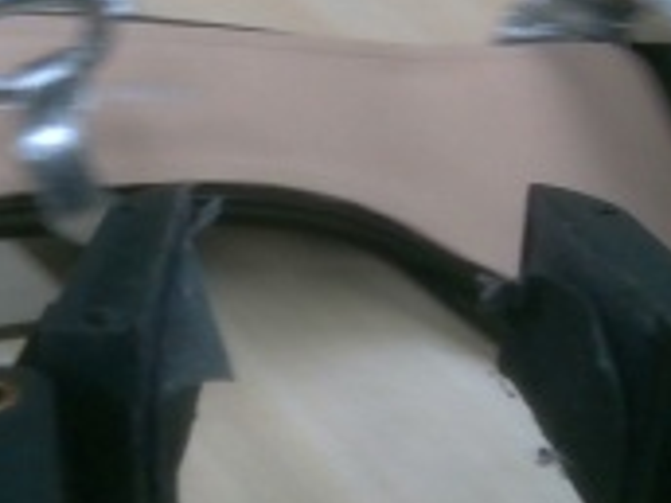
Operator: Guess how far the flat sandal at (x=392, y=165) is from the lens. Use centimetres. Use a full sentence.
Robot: From the viewpoint of this photo, the flat sandal at (x=392, y=165) is 18.6 centimetres away.
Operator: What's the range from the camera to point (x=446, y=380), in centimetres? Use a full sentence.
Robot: Point (x=446, y=380) is at a depth of 18.1 centimetres.
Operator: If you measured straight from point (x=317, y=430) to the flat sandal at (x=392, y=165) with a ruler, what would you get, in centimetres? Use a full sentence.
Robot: The distance of point (x=317, y=430) from the flat sandal at (x=392, y=165) is about 5.8 centimetres.
